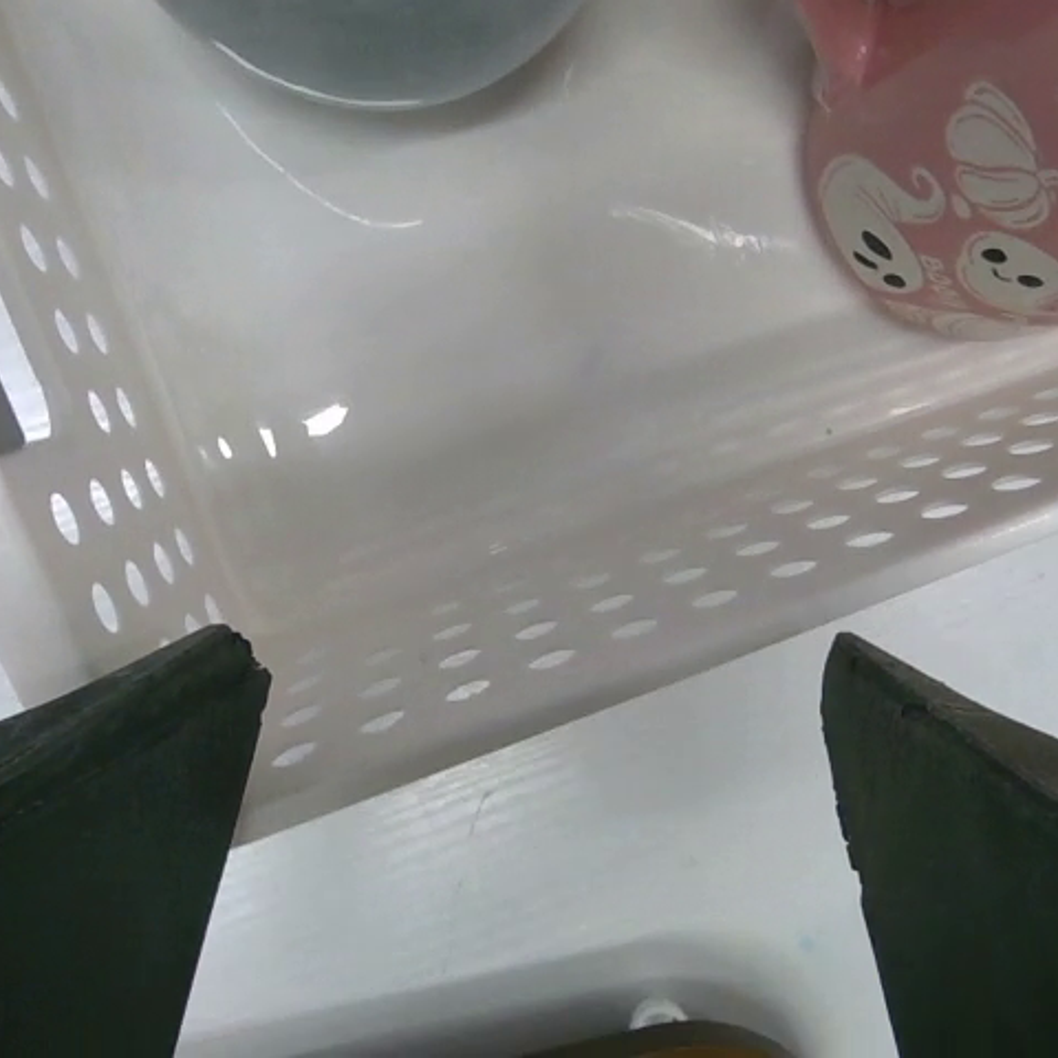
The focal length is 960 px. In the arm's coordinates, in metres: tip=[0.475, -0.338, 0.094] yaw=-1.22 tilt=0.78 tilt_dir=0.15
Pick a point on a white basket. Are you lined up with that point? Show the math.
White basket: pixel (501, 430)
Spot straight below the gripper: (517, 621)
Gap right in the image ≈ 0.003 m
Gap up in the image ≈ 0.032 m
Image right, in the arm's axes = (cos(yaw), sin(yaw)) = (cos(-1.22), sin(-1.22)) = (0.344, -0.939)
Image up, in the arm's axes = (-sin(yaw), cos(yaw)) = (0.939, 0.344)
Move = gap right * image right + gap up * image up = 0.003 * (0.344, -0.939) + 0.032 * (0.939, 0.344) = (0.031, 0.008) m
Goal = tip + move = (0.475, -0.338) + (0.031, 0.008) = (0.506, -0.330) m
Length of the move = sqrt(0.031^2 + 0.008^2) = 0.032 m
Lined up (within 0.02 m)? 0.032 >= 0.02, so no
